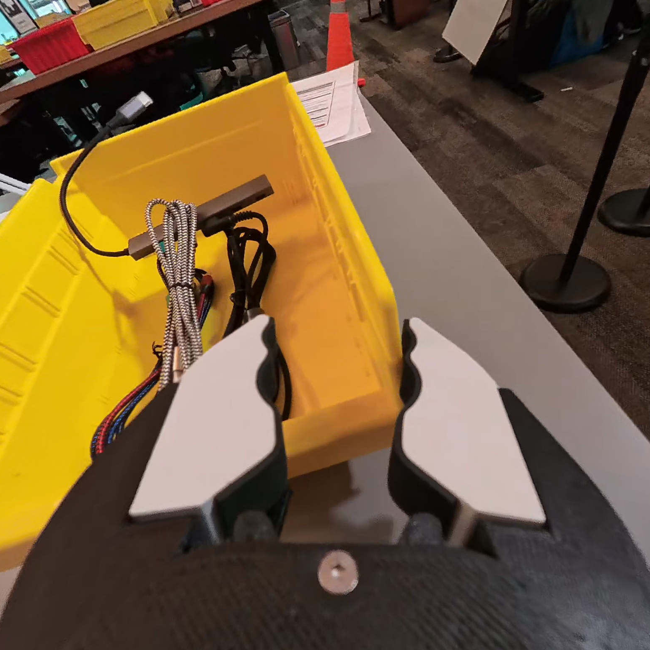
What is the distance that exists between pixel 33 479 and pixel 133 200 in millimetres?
246

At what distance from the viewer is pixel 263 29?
1.607 m

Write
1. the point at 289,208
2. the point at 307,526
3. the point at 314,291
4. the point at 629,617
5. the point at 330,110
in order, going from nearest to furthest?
the point at 629,617
the point at 307,526
the point at 314,291
the point at 289,208
the point at 330,110

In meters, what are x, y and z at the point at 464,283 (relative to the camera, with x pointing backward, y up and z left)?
(-0.226, 0.028, -0.096)

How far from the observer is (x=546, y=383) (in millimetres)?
168

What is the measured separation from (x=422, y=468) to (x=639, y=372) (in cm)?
109.4

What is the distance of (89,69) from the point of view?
153.1 centimetres

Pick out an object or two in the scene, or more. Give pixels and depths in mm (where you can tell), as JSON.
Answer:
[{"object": "red-and-blue braided cable", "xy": [103, 428]}, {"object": "black-and-white braided cable", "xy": [176, 268]}, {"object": "yellow bin", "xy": [343, 268]}, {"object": "grey hub", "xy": [238, 198], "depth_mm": 271}]

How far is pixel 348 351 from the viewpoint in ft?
0.709

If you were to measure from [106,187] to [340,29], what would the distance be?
9.655ft

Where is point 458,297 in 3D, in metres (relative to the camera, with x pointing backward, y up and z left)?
(-0.220, 0.018, -0.089)

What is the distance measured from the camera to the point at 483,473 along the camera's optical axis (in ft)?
0.220

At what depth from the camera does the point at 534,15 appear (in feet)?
6.098

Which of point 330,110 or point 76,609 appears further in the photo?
point 330,110

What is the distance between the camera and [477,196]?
1447 millimetres

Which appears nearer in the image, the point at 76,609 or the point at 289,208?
the point at 76,609

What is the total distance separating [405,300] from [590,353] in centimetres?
94.9

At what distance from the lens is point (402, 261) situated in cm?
25.8
